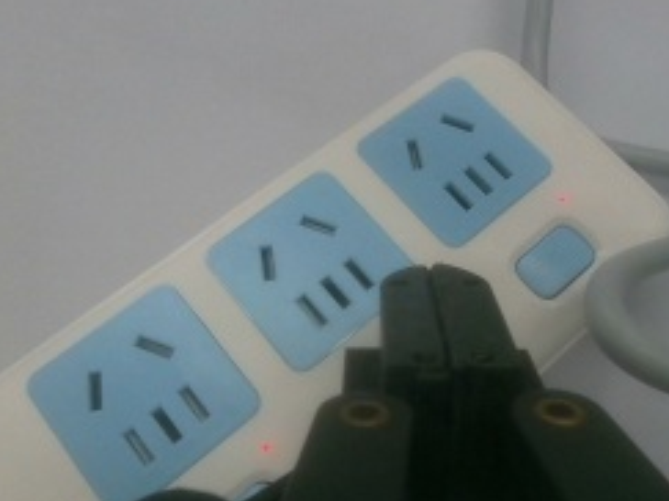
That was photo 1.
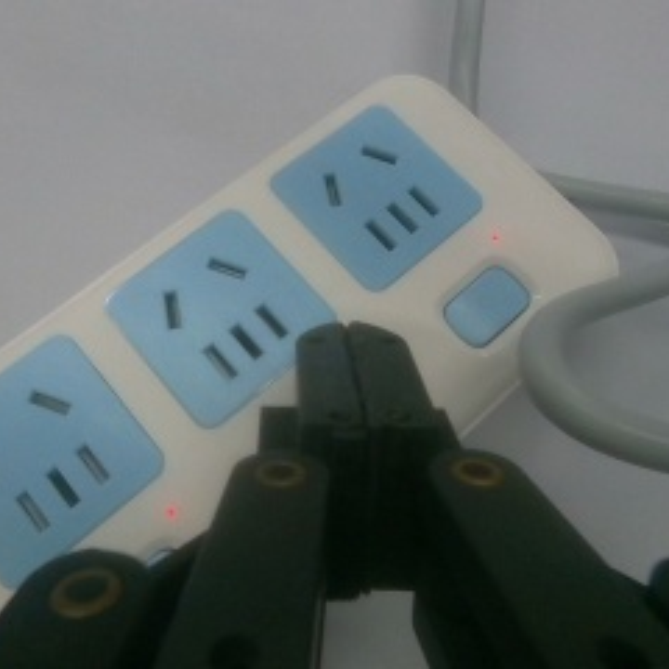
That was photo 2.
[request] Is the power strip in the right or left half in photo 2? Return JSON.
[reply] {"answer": "left"}
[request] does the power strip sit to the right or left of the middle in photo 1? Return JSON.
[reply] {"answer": "left"}
